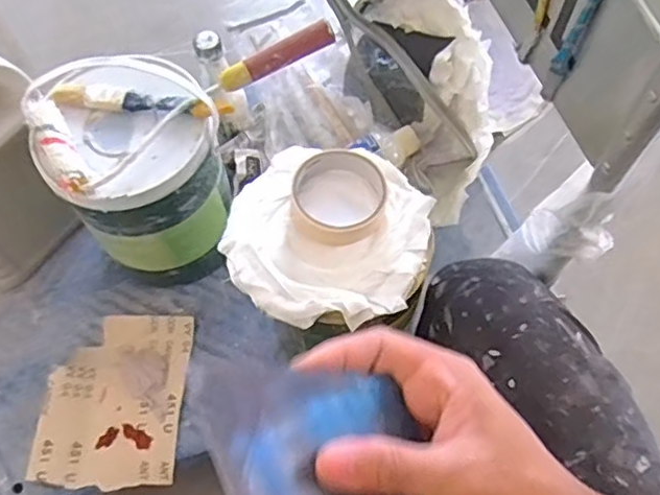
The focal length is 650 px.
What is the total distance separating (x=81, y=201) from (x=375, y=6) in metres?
0.432

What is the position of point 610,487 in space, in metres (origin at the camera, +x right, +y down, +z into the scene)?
(0.210, 0.179, 0.484)

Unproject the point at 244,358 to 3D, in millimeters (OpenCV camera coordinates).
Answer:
(-98, 128, 750)

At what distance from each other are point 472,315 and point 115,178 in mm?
345

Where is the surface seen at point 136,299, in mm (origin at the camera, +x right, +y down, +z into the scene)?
(-232, 62, 782)

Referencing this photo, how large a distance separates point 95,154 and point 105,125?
0.035 metres

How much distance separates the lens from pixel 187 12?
1.204 m

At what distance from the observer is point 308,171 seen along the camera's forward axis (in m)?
0.593

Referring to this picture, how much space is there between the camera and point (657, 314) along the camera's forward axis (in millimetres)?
879

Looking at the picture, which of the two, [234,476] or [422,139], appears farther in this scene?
[422,139]

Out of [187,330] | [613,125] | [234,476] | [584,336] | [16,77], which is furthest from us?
[187,330]

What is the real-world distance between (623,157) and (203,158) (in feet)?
1.199

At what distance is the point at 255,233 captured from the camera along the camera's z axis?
582 mm

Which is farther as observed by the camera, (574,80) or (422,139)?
(422,139)

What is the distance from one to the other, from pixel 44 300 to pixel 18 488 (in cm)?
21.1

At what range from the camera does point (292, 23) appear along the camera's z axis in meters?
0.845

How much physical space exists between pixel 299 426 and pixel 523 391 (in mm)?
297

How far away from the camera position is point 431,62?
743 mm

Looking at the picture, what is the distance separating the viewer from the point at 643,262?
35.14 inches

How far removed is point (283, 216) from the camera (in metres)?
0.582

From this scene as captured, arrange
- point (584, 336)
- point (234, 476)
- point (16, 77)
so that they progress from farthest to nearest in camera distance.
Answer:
point (16, 77), point (584, 336), point (234, 476)

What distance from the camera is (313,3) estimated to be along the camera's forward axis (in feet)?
2.528
